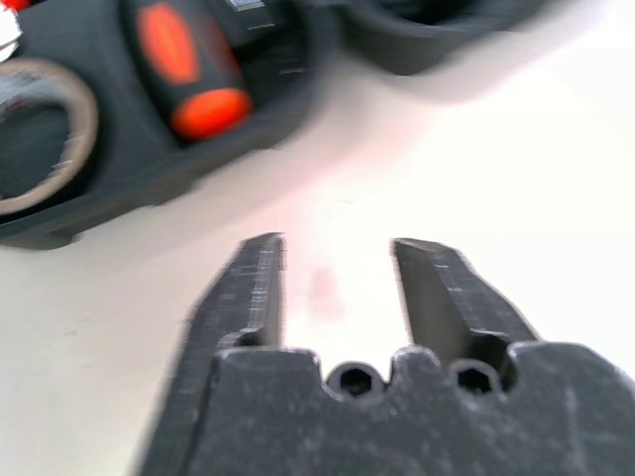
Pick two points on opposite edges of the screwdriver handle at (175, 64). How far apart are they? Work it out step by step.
Actual size ≈ 3.2 cm
Edge pixels: (143, 79), (226, 43)
Size in the image = √((226 - 143)² + (79 - 43)²) = 90 px
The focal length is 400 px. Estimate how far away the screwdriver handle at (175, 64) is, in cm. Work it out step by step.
Distance = focal length × actual size / size in the image = 400 × 3.2 / 90 = 14.2 cm
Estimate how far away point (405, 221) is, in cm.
14.3
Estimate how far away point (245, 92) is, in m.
0.144
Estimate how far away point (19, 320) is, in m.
0.138
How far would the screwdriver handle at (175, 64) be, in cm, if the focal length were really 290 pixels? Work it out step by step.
Distance = focal length × actual size / size in the image = 290 × 3.2 / 90 = 10.3 cm
